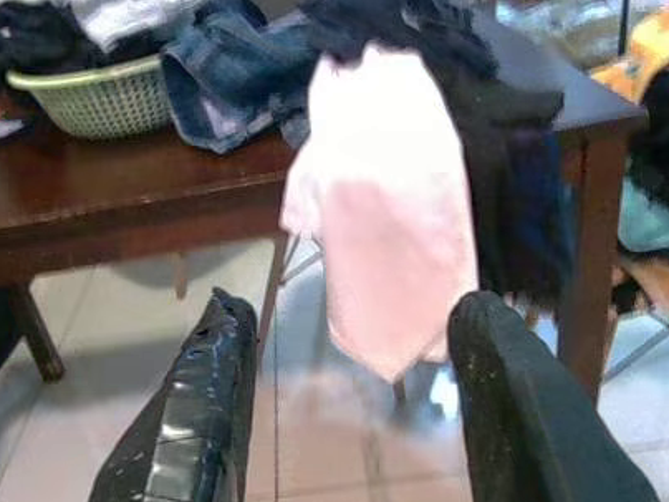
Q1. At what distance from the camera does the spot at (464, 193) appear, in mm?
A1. 600mm.

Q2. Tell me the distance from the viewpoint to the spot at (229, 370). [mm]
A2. 81mm.

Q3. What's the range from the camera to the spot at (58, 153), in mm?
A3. 780mm.

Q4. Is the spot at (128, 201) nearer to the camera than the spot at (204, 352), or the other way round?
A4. The spot at (204, 352).

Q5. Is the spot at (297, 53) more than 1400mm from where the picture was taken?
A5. No.

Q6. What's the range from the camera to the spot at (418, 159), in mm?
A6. 599mm.

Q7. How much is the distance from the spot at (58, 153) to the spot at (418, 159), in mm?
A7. 441mm.

